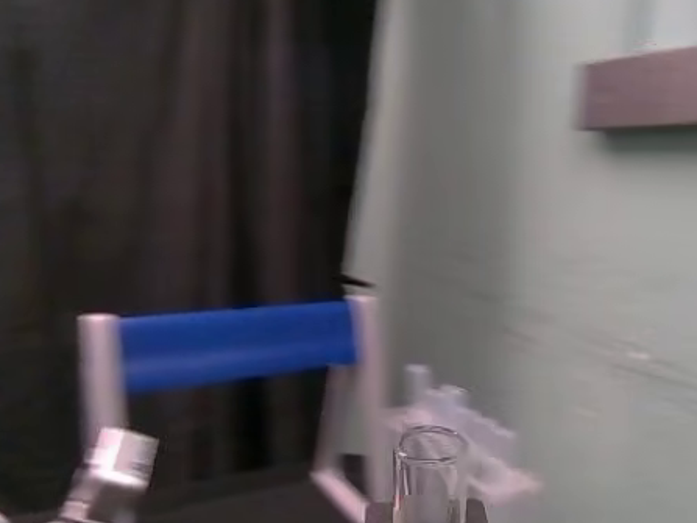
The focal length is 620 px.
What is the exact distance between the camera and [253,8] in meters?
1.19

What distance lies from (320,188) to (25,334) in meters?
0.62

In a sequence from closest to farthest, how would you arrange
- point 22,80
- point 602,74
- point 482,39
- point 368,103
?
point 602,74 < point 482,39 < point 22,80 < point 368,103

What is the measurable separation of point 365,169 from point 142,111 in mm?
436

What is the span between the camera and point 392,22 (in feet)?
3.86

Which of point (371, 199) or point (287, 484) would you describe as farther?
point (371, 199)

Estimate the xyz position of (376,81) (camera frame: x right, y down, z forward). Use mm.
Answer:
(57, -352, 1236)

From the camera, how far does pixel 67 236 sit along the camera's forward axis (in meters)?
1.17

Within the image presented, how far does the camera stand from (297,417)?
113.1 cm

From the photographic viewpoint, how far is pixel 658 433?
707 millimetres

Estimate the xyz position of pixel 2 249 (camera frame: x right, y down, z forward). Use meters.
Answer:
(-0.623, -0.021, 1.147)

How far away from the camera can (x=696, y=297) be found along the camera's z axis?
66.3cm

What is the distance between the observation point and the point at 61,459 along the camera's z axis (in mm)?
1213

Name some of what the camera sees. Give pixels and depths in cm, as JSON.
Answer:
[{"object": "test tube", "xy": [429, 487], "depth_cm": 13.9}]

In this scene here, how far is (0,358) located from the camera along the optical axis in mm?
1161

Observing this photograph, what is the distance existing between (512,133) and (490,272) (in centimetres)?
21.4

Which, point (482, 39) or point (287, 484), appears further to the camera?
point (482, 39)

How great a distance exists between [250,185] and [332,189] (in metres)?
0.17
